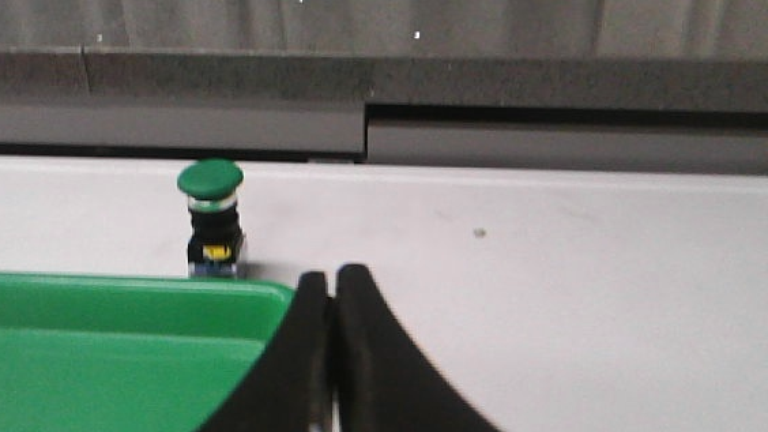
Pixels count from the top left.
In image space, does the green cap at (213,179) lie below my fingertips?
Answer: No.
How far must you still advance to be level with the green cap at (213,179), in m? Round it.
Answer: Still 0.25 metres.
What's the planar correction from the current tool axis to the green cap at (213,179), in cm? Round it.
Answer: The gripper should go 7 centimetres left and 9 centimetres down.
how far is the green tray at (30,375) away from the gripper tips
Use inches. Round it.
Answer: About 12 inches.
